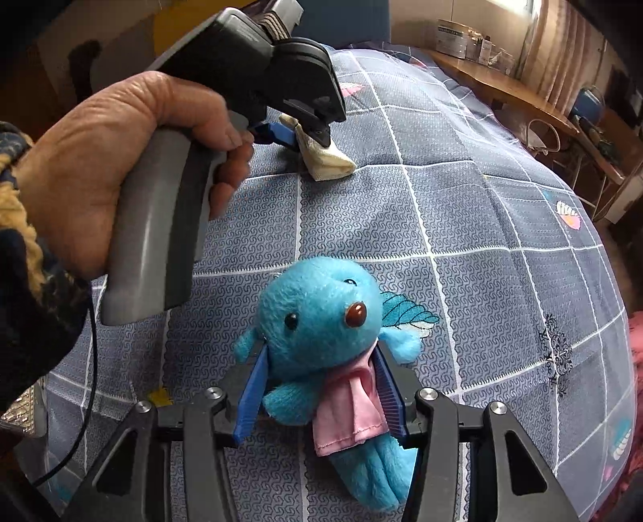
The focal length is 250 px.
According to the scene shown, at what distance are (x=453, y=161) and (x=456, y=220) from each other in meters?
0.081

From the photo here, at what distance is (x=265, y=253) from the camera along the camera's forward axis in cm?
18.9

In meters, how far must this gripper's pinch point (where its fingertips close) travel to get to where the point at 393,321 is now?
0.058

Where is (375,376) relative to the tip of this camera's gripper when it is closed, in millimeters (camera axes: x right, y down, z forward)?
(24, 7, -26)

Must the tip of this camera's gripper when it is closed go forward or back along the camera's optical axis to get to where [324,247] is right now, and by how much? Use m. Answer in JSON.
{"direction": "forward", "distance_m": 0.059}

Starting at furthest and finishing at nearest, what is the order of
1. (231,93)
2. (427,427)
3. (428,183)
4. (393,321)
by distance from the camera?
(428,183)
(393,321)
(231,93)
(427,427)

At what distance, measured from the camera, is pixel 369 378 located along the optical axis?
0.341 ft

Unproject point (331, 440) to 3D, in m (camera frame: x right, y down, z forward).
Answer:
(0.005, 0.074, 0.097)

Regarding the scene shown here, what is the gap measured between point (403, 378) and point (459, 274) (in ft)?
0.401

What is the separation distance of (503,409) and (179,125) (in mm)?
166

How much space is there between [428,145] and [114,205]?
0.930ft

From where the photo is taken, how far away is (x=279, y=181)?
222 mm

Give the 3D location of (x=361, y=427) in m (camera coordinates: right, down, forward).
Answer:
(0.018, 0.064, 0.093)

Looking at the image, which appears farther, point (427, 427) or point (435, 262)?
point (435, 262)

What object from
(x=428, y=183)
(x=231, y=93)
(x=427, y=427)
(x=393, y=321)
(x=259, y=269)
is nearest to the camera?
(x=427, y=427)

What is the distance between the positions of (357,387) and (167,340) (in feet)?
0.478

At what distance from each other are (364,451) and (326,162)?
21.7 centimetres

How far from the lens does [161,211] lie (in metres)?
0.078

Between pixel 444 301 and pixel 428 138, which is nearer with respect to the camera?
pixel 444 301

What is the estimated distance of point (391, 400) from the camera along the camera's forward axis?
81mm

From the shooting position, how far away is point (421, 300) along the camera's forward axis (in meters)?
0.165

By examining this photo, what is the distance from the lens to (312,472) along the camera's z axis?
117mm

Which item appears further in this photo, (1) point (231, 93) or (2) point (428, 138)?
(2) point (428, 138)

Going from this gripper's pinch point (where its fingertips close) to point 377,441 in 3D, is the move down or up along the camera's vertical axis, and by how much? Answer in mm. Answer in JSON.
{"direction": "down", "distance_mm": 43}

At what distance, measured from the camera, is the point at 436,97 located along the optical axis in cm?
32.6

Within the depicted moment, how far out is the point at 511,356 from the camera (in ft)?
0.456

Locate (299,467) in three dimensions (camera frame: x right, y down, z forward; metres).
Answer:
(-0.013, 0.114, 0.119)
